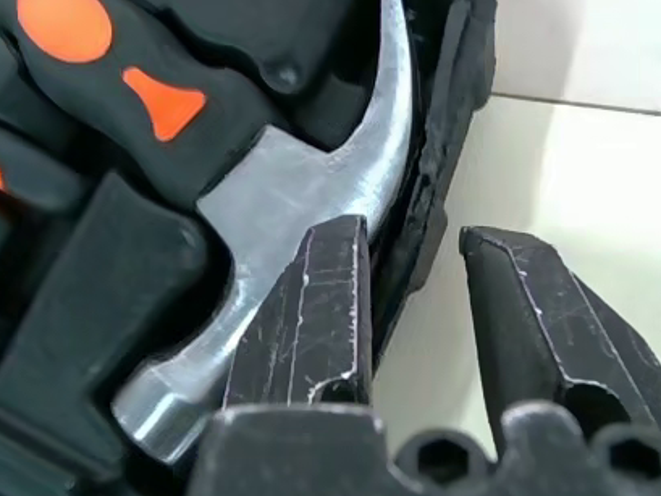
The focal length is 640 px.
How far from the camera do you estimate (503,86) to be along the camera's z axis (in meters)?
0.148

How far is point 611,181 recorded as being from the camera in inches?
5.19

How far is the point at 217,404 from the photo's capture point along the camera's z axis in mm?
125

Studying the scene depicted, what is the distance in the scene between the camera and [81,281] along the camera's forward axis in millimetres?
136

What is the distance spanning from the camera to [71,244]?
5.50 inches

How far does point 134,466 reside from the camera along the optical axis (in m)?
0.122

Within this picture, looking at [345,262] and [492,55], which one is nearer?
[345,262]

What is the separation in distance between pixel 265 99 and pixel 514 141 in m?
0.057

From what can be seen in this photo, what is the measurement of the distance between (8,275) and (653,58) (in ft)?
0.517

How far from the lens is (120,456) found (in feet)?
0.395

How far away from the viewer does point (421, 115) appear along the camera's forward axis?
0.434ft

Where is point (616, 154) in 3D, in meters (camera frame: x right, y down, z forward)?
(0.062, -0.020, 0.134)

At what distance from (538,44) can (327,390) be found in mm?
117

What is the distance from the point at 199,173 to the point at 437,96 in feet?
0.172

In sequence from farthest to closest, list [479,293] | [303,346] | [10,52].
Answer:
1. [10,52]
2. [479,293]
3. [303,346]

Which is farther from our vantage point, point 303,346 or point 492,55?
point 492,55

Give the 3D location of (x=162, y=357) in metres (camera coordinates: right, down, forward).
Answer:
(-0.033, 0.021, 0.130)
